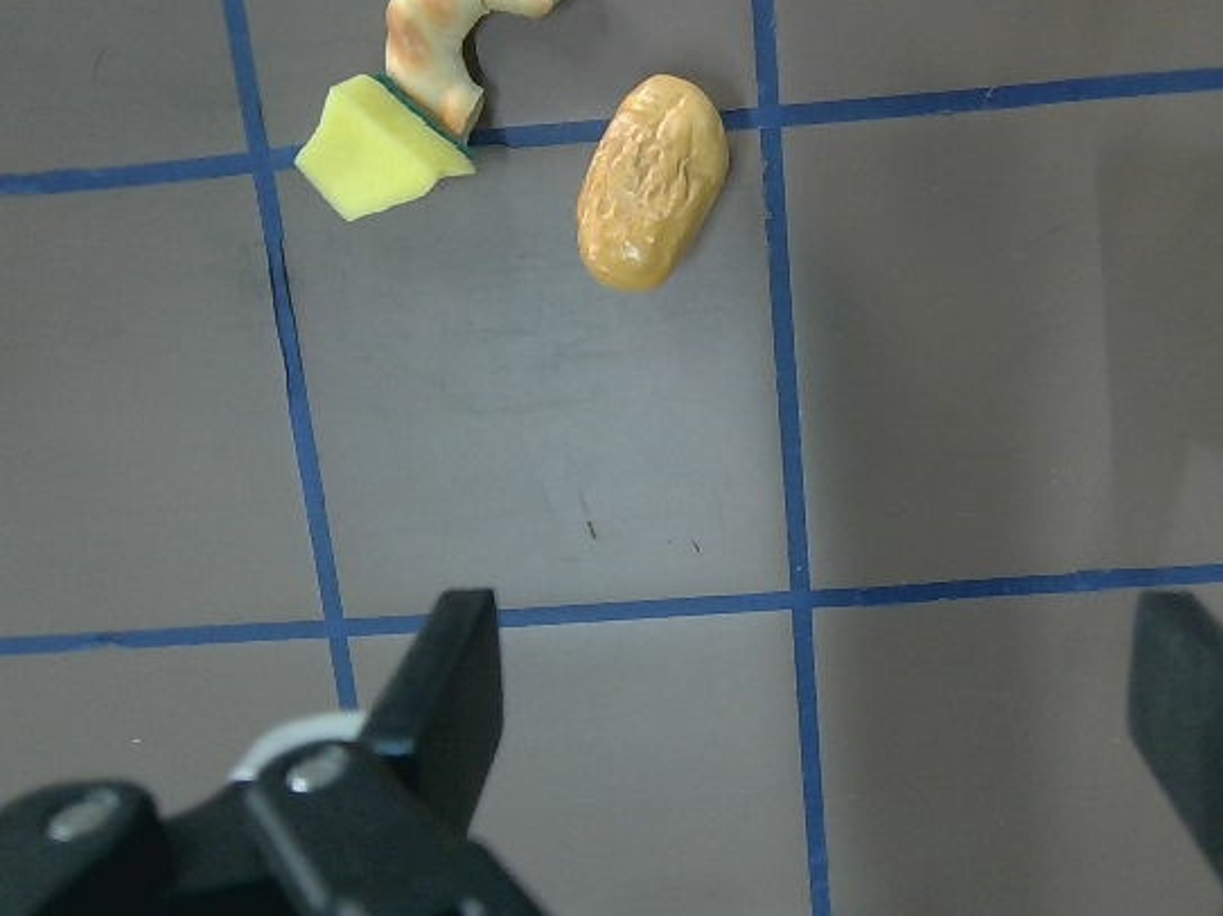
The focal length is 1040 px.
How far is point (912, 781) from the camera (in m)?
0.517
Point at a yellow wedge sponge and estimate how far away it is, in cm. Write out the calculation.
Position in the image: (382, 147)
Edge pixels: (320, 115), (421, 198)
Apparent size = sqrt((421 - 320)**2 + (198 - 115)**2) = 131 px
Actual size ~ 5.3 cm
Depth = focal length * actual size / apparent size = 1040 * 5.3 / 131 = 42.1 cm
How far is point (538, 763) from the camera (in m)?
0.523
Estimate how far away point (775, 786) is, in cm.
52.1
